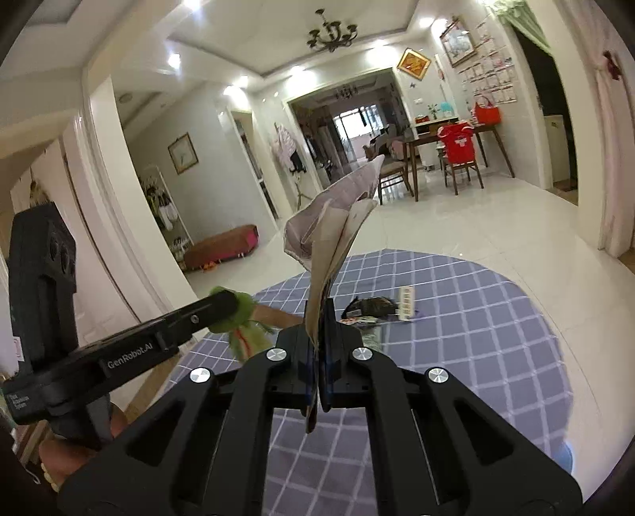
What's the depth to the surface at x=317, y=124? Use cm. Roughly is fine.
476cm
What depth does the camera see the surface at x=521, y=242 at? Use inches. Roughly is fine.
50in
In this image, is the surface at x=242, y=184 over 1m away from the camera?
Yes
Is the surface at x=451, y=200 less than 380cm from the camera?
Yes
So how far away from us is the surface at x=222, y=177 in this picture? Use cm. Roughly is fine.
310cm
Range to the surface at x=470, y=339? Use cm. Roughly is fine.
21cm
